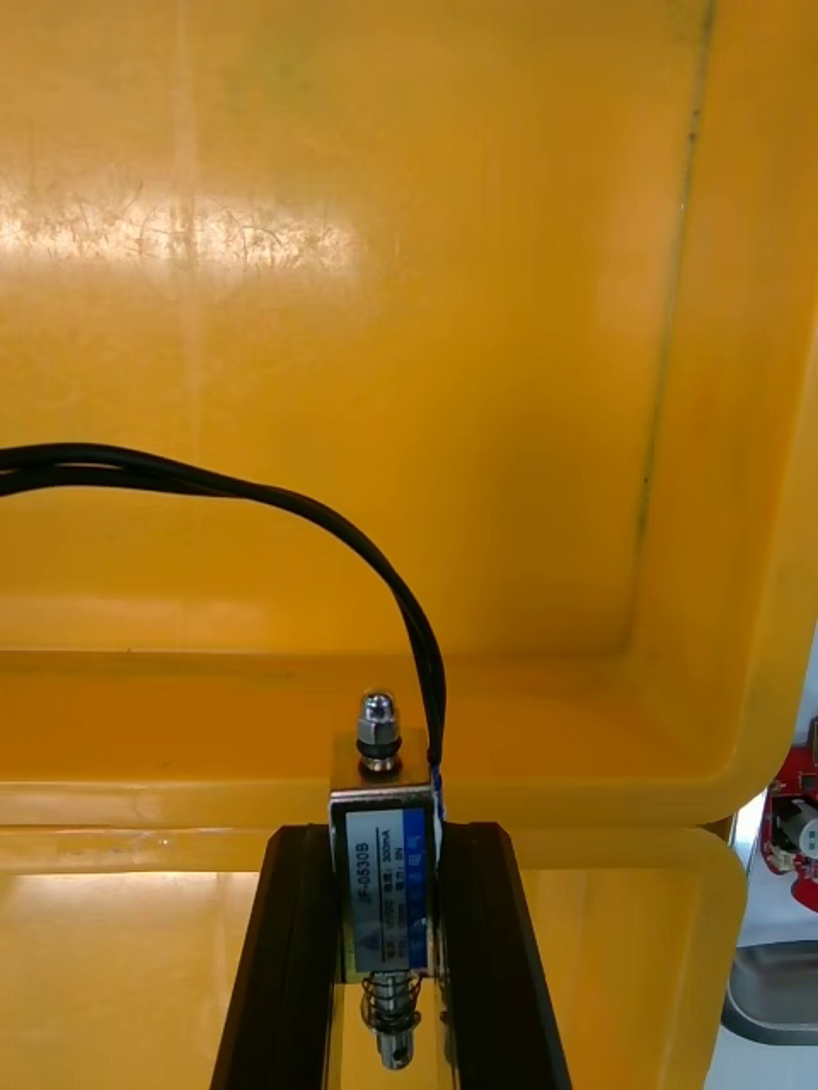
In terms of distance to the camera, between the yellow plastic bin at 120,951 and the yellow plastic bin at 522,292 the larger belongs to the yellow plastic bin at 120,951.
